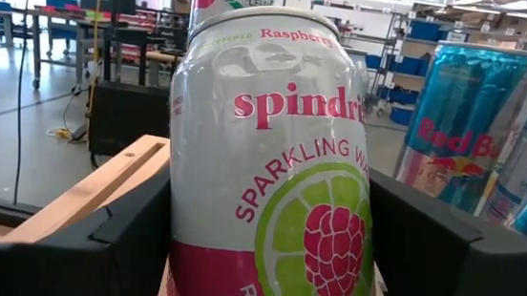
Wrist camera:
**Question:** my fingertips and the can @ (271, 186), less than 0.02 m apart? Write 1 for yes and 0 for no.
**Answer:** 0

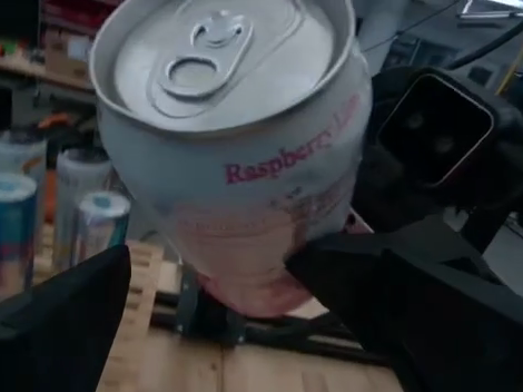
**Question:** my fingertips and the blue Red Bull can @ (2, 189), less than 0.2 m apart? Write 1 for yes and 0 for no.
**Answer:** 0

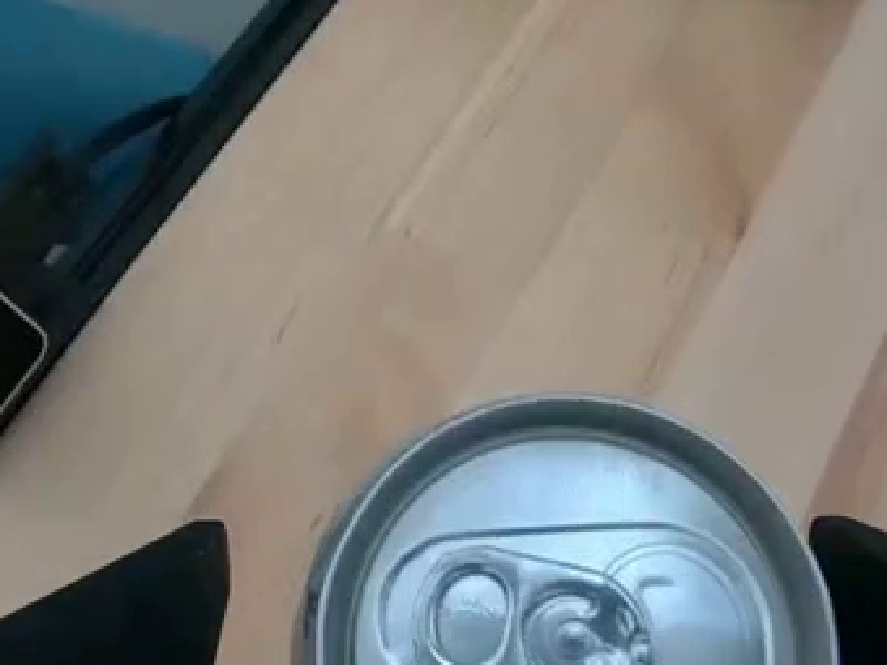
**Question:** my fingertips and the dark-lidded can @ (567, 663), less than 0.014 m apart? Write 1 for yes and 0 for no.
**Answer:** 0

